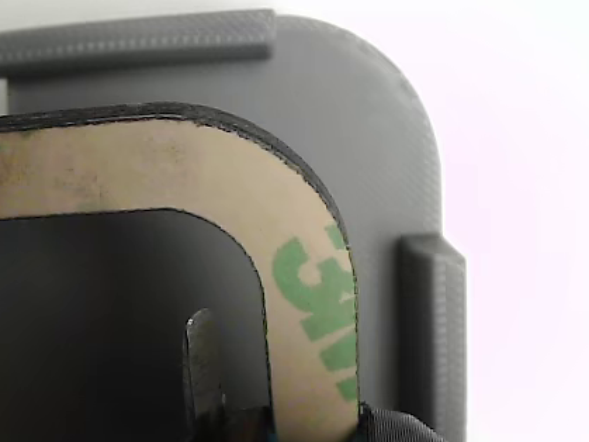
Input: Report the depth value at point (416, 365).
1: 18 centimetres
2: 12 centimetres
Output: 1
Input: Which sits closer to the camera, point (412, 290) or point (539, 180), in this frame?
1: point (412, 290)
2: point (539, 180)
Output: 1
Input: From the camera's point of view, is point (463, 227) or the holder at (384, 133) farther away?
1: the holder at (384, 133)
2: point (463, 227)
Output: 2
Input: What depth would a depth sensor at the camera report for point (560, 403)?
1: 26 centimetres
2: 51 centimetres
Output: 1
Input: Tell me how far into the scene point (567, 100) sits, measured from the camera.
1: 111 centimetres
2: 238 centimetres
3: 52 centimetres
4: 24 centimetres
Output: 4
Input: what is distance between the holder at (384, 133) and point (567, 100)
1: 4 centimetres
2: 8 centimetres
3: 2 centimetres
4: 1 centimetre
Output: 2
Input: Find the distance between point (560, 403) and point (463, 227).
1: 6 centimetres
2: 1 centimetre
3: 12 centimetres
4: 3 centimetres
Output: 1
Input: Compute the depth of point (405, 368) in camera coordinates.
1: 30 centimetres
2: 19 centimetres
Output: 2
